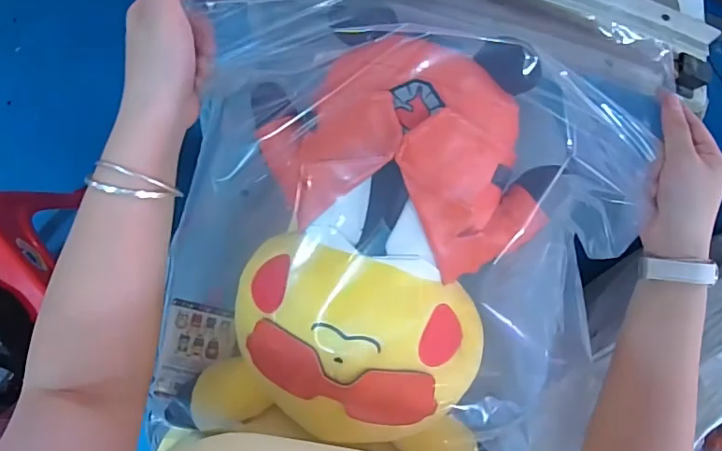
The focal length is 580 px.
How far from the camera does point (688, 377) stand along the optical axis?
0.353 meters

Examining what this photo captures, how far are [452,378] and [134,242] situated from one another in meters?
0.217

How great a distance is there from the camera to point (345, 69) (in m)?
0.333

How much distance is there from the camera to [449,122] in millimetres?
313

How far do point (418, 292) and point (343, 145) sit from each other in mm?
94

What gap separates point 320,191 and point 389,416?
0.466ft

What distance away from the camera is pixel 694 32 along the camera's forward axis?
13.93 inches

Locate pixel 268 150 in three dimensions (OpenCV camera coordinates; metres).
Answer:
(-0.060, -0.049, 0.372)

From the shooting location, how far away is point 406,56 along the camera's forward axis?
31.3 centimetres

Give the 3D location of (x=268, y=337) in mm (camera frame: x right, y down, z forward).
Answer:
(-56, 69, 343)

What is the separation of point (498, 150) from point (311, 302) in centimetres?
14.3

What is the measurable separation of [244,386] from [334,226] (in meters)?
0.147

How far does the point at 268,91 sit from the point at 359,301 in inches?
5.96

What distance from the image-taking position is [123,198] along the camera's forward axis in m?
0.329

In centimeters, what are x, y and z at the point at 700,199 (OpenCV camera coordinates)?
(24.0, -2.2, 35.2)

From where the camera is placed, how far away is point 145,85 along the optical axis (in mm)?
324

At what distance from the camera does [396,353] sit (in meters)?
0.326

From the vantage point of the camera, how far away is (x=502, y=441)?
1.599ft
